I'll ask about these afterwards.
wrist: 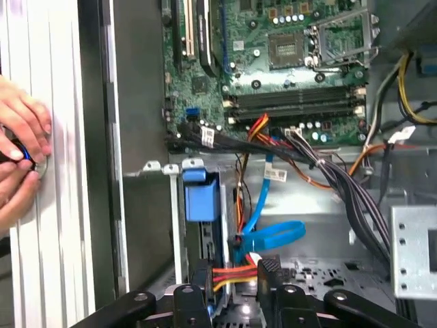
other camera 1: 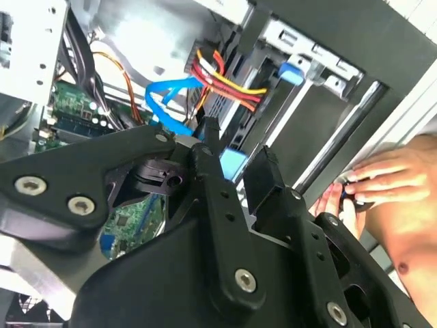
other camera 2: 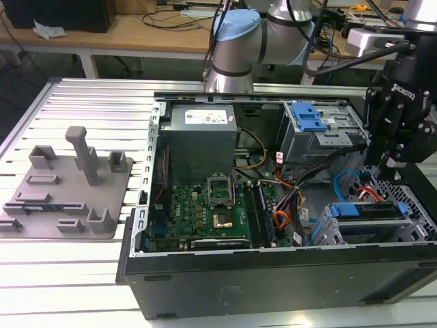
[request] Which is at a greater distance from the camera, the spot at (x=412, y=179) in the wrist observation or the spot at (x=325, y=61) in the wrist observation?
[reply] the spot at (x=325, y=61) in the wrist observation
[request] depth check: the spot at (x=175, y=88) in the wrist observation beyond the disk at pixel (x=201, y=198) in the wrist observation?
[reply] yep
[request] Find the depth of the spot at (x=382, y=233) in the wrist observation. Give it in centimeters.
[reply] around 21.8 centimetres
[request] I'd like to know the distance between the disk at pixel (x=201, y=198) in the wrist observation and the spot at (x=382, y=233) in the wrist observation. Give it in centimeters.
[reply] around 14.9 centimetres
